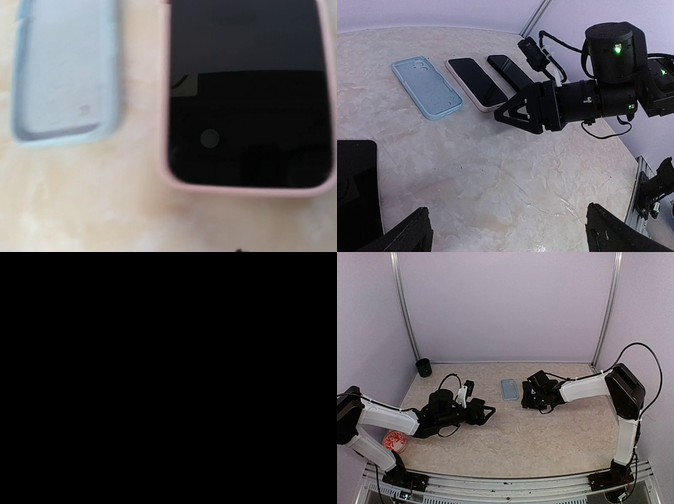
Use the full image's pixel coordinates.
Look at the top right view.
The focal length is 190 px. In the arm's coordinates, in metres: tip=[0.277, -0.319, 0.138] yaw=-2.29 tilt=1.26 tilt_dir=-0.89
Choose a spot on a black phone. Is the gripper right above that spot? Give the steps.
Black phone: pixel (511, 72)
Going straight down, the gripper lands at: (454, 242)
Error right in the picture ≈ 0.073 m
Error up in the picture ≈ 0.381 m
Picture right, in the arm's axes = (cos(yaw), sin(yaw)) = (cos(-2.29), sin(-2.29)) = (-0.659, -0.752)
Picture up, in the arm's axes = (-sin(yaw), cos(yaw)) = (0.752, -0.659)
Move = error right × picture right + error up × picture up = 0.073 × (-0.659, -0.752) + 0.381 × (0.752, -0.659) = (0.238, -0.306) m
Goal = tip + move = (0.277, -0.319) + (0.238, -0.306) = (0.515, -0.625) m
Distance to move = √(0.238² + (-0.306)²) = 0.388 m
Lined up (within 0.02 m)? 0.388 ≥ 0.02, so no
